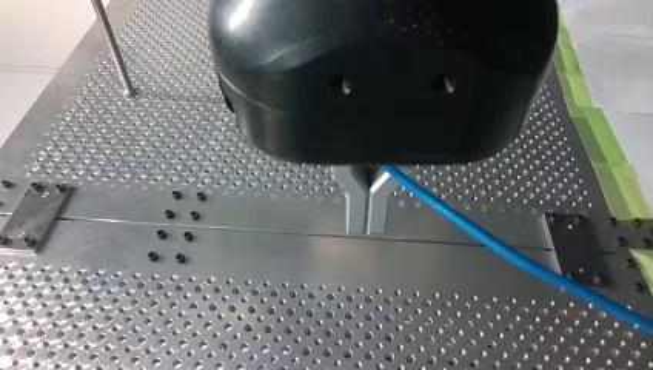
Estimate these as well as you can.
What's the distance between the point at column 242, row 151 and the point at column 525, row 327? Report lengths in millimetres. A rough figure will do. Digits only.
401

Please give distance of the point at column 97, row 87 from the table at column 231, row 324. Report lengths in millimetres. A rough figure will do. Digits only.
459

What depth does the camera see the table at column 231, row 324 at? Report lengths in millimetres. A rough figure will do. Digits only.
469

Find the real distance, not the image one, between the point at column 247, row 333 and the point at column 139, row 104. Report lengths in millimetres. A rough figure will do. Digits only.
406

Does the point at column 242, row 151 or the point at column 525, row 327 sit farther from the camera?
point at column 242, row 151

